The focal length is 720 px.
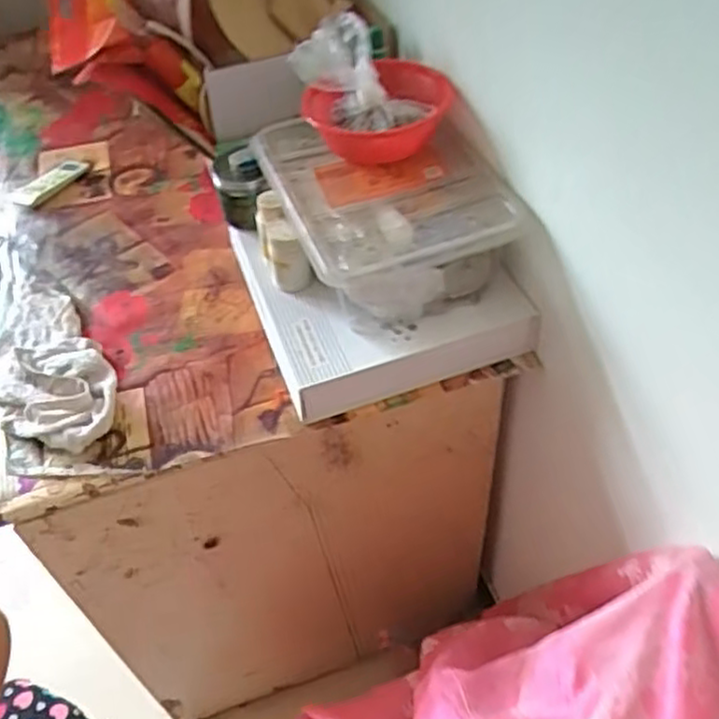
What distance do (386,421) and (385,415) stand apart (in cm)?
2.0

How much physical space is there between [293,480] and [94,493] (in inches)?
9.38

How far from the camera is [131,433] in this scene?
79.0cm

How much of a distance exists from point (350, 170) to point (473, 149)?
0.14m

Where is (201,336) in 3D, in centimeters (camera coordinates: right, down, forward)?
(-20.0, -2.9, 90.7)

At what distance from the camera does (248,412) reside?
81.5cm

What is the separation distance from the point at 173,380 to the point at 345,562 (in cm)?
41.9

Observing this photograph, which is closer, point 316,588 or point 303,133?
point 303,133

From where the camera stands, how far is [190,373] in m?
0.86

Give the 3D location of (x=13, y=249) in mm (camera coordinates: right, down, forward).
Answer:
(-493, -156, 1023)

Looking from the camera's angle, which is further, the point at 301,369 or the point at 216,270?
the point at 216,270

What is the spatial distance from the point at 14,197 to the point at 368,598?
2.818 ft

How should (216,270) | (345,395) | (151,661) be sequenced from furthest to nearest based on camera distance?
(151,661) → (216,270) → (345,395)

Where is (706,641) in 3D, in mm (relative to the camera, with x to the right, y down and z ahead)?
(278, 225, 575)

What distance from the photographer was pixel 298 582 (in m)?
1.08

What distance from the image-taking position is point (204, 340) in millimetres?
904

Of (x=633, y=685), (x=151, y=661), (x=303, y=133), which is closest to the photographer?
(x=633, y=685)

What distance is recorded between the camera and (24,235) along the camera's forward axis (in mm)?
1027

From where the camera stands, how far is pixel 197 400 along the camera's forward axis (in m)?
0.84

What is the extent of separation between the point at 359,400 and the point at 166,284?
353 millimetres

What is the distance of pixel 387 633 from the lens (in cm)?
127.6

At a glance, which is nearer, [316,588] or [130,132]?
[316,588]

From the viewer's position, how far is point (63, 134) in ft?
4.82
